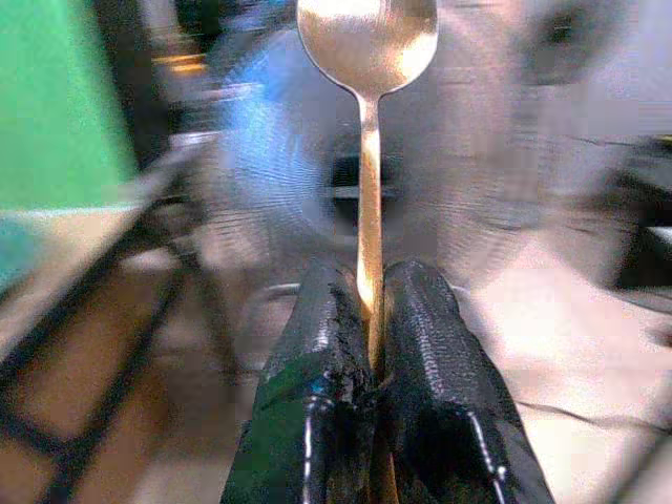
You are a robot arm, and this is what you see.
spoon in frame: Yes.
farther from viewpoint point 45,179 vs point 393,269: Point 45,179.
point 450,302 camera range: 0.078 m.
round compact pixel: Not in frame.
